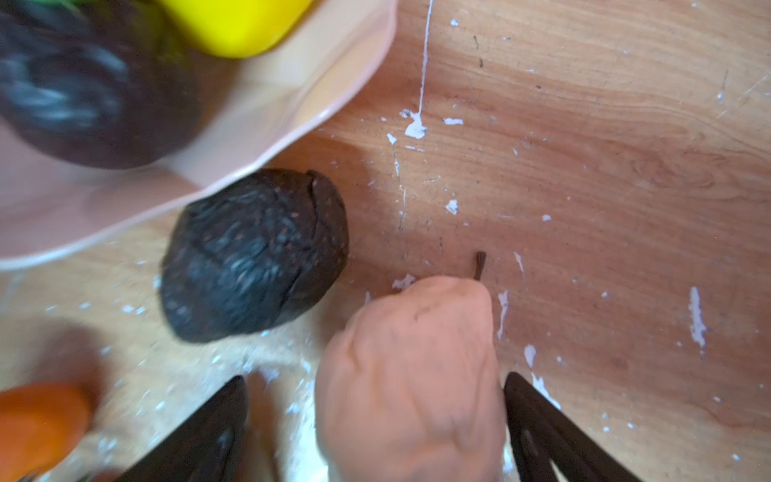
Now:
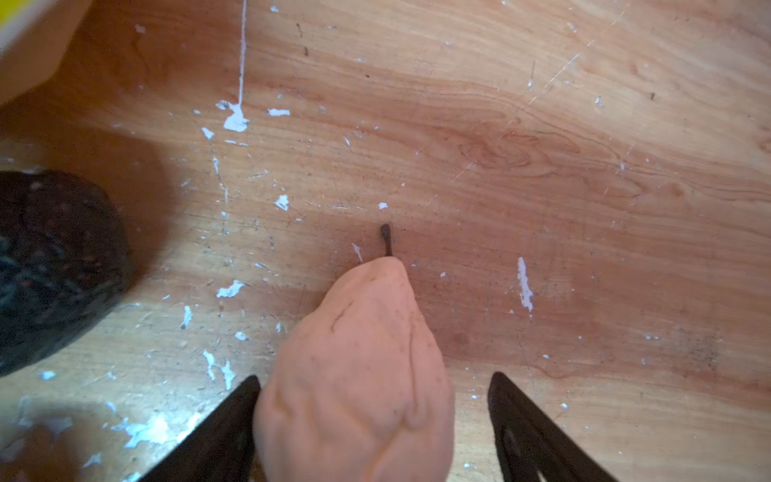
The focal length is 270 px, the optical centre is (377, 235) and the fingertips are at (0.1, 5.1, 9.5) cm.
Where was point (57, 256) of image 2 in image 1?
[332, 243]
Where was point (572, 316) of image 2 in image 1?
[754, 361]
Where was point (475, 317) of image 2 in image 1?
[637, 343]
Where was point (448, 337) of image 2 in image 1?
[606, 359]
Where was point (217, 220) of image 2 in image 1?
[395, 218]
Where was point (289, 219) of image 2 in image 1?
[457, 223]
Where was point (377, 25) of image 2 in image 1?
[551, 35]
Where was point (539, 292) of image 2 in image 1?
[714, 328]
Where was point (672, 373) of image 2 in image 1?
out of view
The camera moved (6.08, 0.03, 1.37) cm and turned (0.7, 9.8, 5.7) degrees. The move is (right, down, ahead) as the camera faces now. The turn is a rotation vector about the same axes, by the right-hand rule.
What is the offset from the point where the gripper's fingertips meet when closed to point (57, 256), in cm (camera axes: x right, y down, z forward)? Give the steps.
In image 1: (332, 243)
Lens distortion: small
Corrected for the turn = (332, 243) rotated by (-0.7, -9.8, -5.7) degrees = (284, 254)
Disparity in x = 284 - 57 = 227 px
Pixels from centre = 284 - 377 = -93 px
Depth = (focal length * move right - pixels from centre * move ahead) / disparity = (270 * 6.08 - (-93) * 1.37) / 227 = (1641.6 - (-127.41)) / 227 = 1769.01 / 227 = 7.8 cm
Right of the camera = (x - centre x) * depth / focal length = (57 - 377) * 7.8 / 270 = -9.2 cm
Down from the camera = (y - centre y) * depth / focal length = (256 - 235) * 7.8 / 270 = 0.6 cm
Offset = (right, down, depth) - fingertips = (-9.2, 0.6, 7.8) - (0.1, 5.1, 9.5) = (-9.3, -4.5, -1.7) cm
Would the fingertips close on that exact spot? no
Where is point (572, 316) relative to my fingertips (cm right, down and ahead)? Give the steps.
In image 1: (754, 361)
Lens distortion: small
Corrected for the turn = (754, 361) rotated by (-0.7, -9.8, -5.7) degrees = (652, 312)
Disparity in x = 652 - 572 = 80 px
Pixels from centre = 652 - 377 = 275 px
Depth = (focal length * move right - pixels from centre * move ahead) / disparity = (270 * 6.08 - 275 * 1.37) / 80 = (1641.6 - 376.75) / 80 = 1264.85 / 80 = 15.8 cm
Right of the camera ≈ 11.5 cm
Down from the camera ≈ 4.5 cm
Offset = (right, down, depth) - fingertips = (11.5, 4.5, 15.8) - (0.1, 5.1, 9.5) = (11.4, -0.6, 6.3) cm
Would the fingertips close on that exact spot? no
